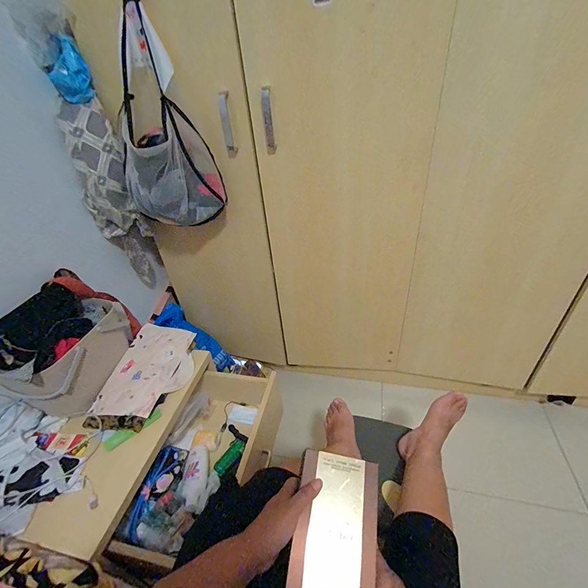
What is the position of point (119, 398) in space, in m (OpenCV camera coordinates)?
(-0.428, 0.255, 0.763)

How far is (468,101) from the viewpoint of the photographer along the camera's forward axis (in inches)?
27.14

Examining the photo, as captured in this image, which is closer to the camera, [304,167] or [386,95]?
[386,95]

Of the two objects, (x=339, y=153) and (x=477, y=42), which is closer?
(x=477, y=42)

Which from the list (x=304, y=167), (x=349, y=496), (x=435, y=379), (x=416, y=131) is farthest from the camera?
(x=435, y=379)

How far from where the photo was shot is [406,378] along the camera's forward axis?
4.044 ft

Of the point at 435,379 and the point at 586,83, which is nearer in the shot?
the point at 586,83

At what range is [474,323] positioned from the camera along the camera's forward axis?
40.13 inches

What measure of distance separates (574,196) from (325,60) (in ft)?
2.173

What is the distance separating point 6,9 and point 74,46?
0.460 feet

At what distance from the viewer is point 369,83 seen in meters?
0.713

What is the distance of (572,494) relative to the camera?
1111 millimetres

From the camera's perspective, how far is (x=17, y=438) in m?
0.719

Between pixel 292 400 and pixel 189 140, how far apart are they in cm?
104.0

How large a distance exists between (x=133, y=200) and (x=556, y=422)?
189.7cm

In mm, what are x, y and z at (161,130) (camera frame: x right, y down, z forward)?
(-310, -381, 729)

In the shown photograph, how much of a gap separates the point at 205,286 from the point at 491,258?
3.185ft

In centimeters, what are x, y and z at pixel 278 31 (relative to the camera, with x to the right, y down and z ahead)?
(-3.3, -56.4, 66.9)

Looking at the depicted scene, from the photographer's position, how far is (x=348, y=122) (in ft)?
2.499

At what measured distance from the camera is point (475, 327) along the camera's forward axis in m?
1.023

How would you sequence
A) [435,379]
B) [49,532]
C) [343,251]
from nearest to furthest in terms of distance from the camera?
[49,532] → [343,251] → [435,379]

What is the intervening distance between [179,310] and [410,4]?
45.16 inches

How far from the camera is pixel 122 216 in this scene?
94.2 cm
